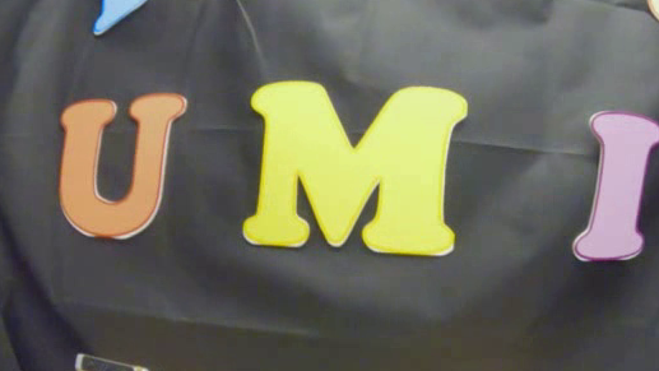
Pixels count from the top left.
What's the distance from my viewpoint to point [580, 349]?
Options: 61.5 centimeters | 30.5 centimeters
61.5 centimeters
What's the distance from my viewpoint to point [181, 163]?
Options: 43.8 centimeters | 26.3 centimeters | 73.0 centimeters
73.0 centimeters
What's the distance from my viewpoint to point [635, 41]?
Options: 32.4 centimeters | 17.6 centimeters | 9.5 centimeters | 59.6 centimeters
59.6 centimeters
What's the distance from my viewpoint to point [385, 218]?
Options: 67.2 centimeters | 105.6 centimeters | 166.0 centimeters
67.2 centimeters
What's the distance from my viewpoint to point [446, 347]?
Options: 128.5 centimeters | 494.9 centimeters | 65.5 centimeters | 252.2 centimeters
65.5 centimeters
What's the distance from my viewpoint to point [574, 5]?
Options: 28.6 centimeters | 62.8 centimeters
62.8 centimeters
